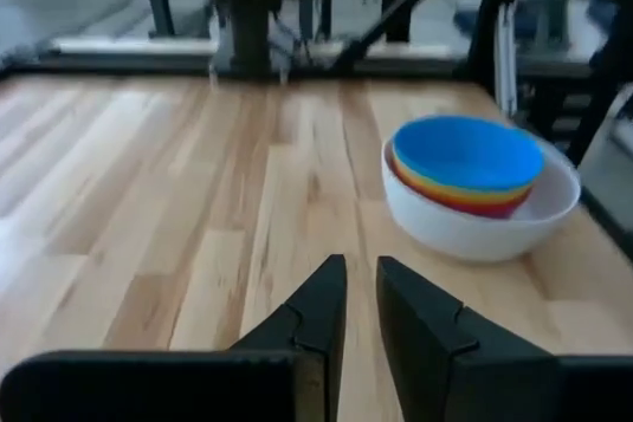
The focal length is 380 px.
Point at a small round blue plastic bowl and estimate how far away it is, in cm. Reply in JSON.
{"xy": [470, 154], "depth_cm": 36.9}
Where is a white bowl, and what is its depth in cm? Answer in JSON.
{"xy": [480, 239], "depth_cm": 28.2}
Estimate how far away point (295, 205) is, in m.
0.37
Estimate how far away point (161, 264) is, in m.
0.31
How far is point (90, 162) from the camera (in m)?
0.42
